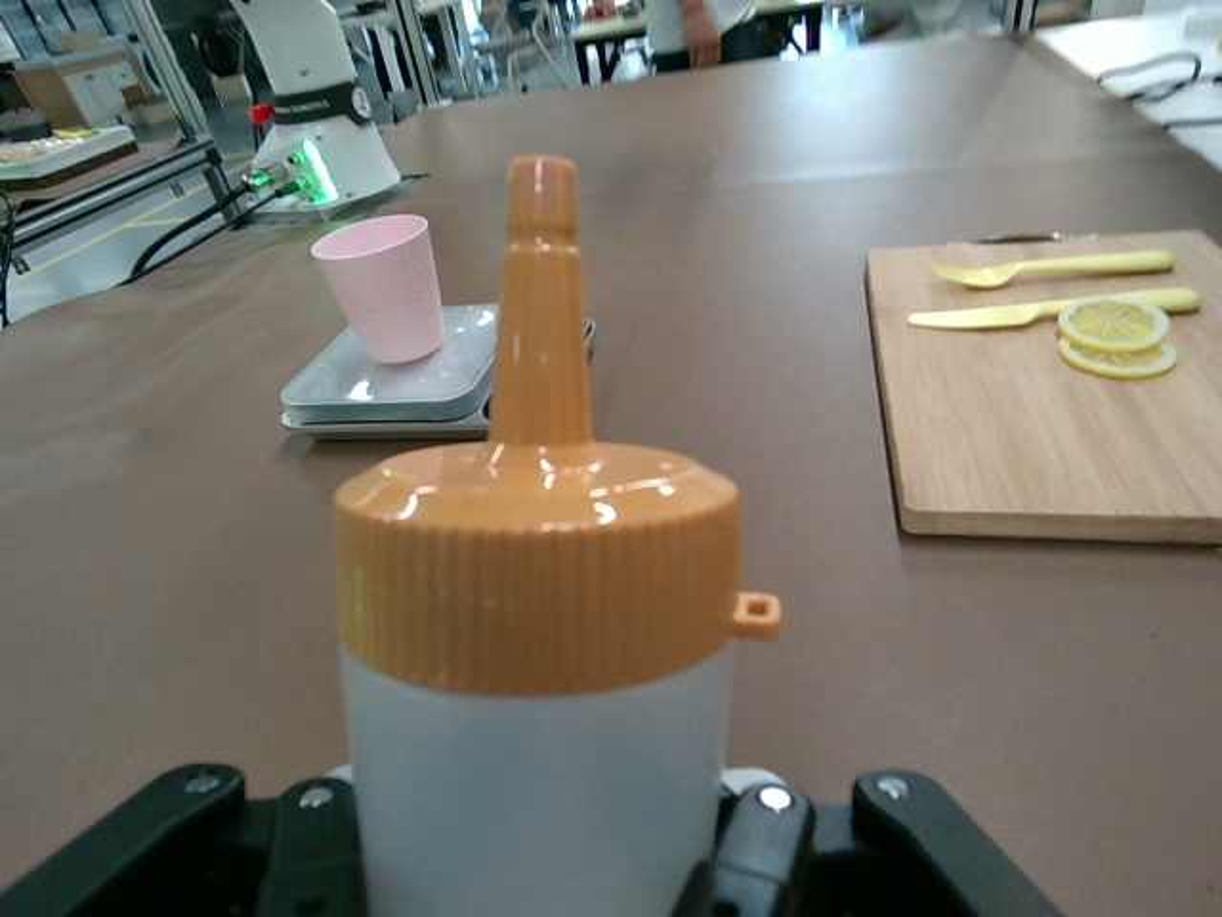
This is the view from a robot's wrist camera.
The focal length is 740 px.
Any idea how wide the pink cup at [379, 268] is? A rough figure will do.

6 cm

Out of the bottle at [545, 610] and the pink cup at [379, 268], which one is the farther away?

the pink cup

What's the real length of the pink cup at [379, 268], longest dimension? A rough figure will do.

10 cm

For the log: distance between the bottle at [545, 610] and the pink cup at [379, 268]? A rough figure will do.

43 cm

